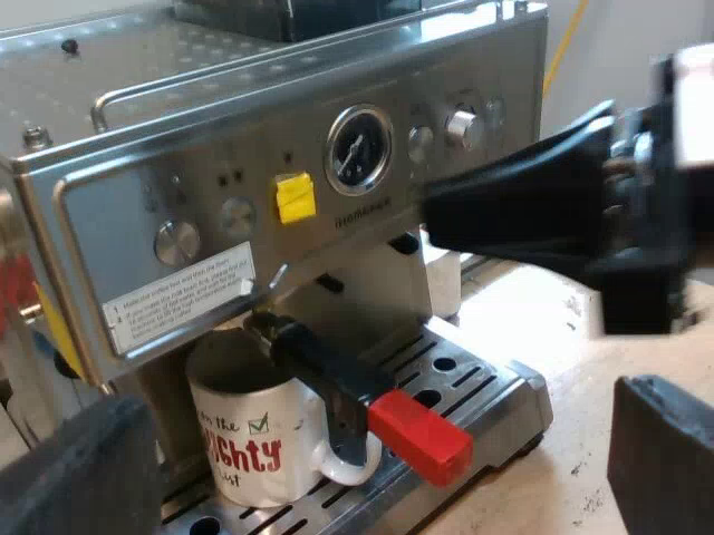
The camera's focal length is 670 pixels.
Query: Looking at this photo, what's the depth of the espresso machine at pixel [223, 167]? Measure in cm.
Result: 28.0 cm
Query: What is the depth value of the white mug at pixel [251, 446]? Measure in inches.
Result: 15.8 in
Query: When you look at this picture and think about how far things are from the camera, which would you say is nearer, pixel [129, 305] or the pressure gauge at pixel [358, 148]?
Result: pixel [129, 305]
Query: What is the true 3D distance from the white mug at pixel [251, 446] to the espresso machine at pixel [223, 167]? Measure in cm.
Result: 18.9 cm
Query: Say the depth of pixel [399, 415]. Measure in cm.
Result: 29.7 cm
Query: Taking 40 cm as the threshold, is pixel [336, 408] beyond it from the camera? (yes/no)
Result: no
